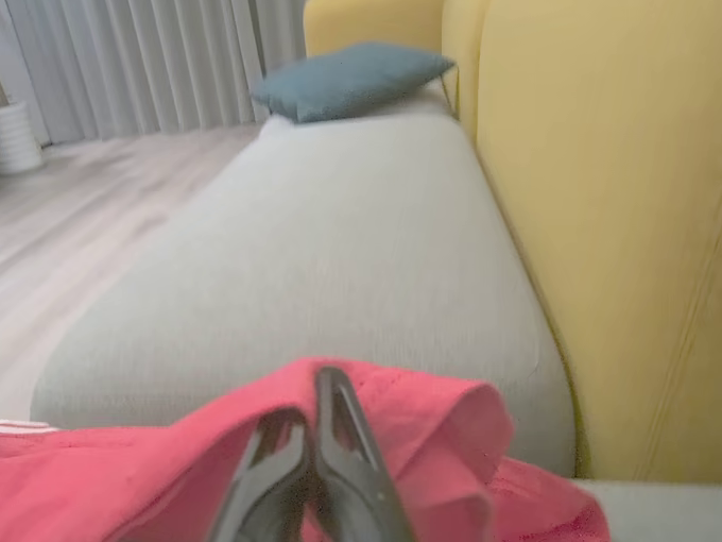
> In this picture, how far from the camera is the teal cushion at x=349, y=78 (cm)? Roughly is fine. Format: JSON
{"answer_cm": 152}
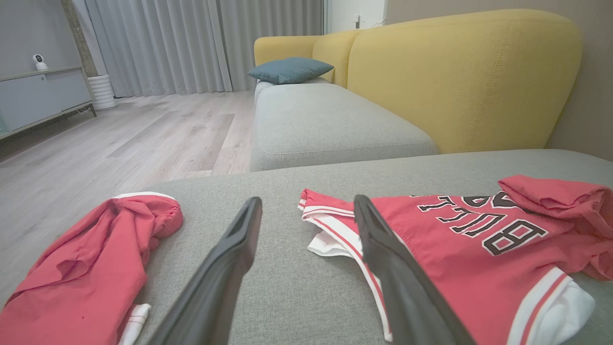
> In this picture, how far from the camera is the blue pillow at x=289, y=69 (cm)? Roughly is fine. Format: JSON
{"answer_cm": 161}
